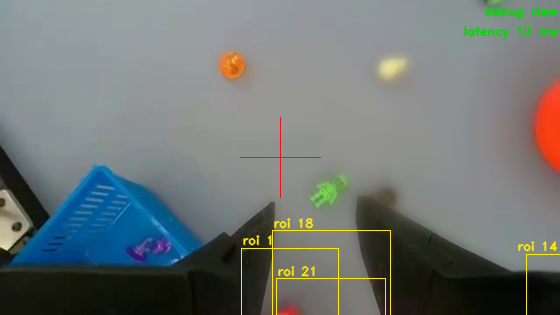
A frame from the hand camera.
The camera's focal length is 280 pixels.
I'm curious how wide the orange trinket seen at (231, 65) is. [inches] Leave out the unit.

1.0

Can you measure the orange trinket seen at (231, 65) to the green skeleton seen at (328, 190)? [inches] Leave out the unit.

5.7

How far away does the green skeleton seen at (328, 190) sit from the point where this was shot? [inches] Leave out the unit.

9.4

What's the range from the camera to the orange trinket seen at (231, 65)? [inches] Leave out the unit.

10.4

